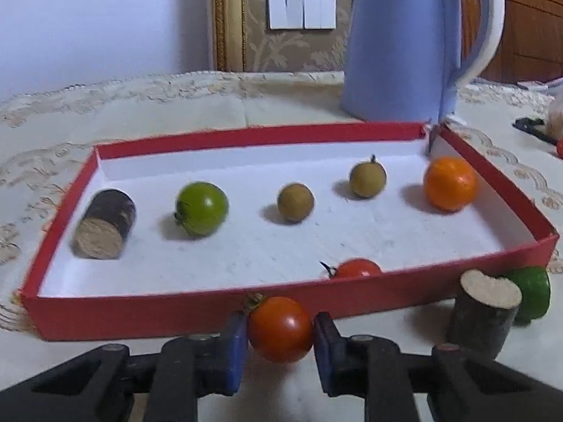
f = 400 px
(1) Farther one, the blue kettle near (403, 69) or the red cherry tomato near (280, 323)?
Solution: the blue kettle
(2) Estimate depth: the red-walled tray near (162, 275).
Solution: 9.1 inches
(3) Check whether the width of the green tomato near (200, 203) is under 3.2 inches.
Solution: yes
